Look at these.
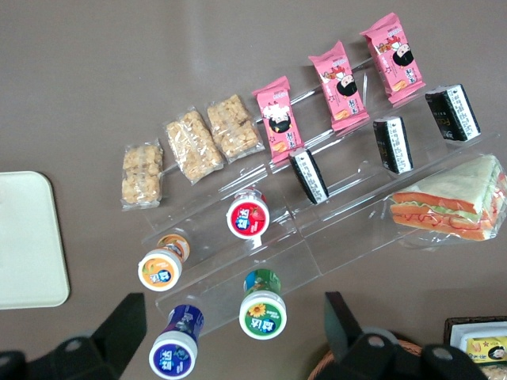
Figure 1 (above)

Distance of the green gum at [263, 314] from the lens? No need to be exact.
Somewhere near 14 in.

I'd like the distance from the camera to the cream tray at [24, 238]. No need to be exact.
Close to 23 in.

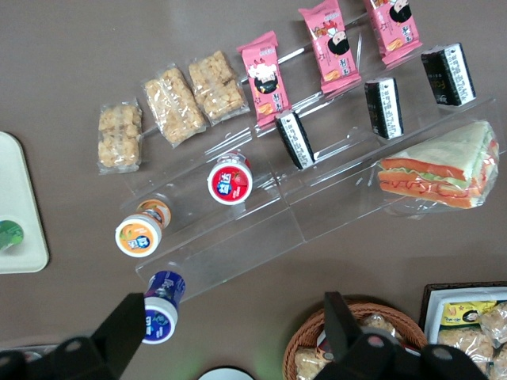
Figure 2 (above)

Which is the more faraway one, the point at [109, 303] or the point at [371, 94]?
The farther one is the point at [109, 303].

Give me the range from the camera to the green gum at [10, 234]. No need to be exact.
The camera is 21 in from the green gum at [10, 234].

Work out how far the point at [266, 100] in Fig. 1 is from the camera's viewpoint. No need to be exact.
The point at [266, 100] in Fig. 1 sits about 19 in away.

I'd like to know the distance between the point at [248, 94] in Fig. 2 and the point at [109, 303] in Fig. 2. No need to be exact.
I'd say 19 in.

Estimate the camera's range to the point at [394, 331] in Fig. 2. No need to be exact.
It's 24 in away.

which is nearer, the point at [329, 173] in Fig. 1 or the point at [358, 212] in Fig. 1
The point at [358, 212] in Fig. 1, I think.

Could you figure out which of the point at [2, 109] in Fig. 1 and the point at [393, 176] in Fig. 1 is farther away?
That's the point at [2, 109] in Fig. 1.

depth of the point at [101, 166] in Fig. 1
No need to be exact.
Approximately 22 in.

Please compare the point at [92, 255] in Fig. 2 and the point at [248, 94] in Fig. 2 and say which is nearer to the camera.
Closer: the point at [248, 94] in Fig. 2

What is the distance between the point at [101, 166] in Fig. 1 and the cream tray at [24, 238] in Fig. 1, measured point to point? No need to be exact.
That's roughly 8 in.

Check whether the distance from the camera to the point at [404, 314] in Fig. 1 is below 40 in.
yep

